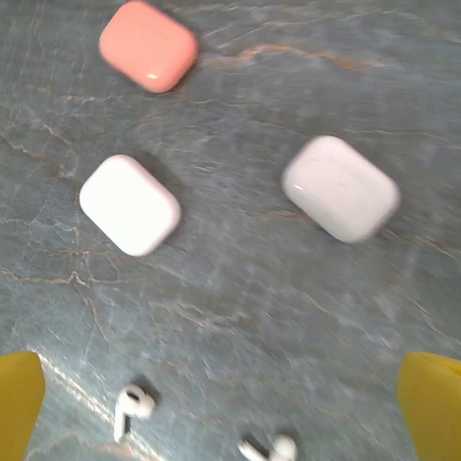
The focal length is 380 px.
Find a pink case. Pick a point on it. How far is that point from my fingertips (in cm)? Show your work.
Where the fingertips would meet: at (219, 368), depth ≈ 9.3 cm
Pink case: at (144, 43), depth ≈ 23.0 cm
Forward = object depth - fingertip depth = 23.0 - 9.3 = 13.7 cm
Right of the fingertips ≈ -4.6 cm
Down from the fingertips ≈ -14.8 cm
Straight-line distance = √(forward² + right² + down²) = √(13.7² + (-4.6)² + (-14.8)²) = 20.7 cm
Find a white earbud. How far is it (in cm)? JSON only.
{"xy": [133, 402], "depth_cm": 20.9}
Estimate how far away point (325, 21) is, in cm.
24.0
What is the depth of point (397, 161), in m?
0.223
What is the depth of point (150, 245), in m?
0.218
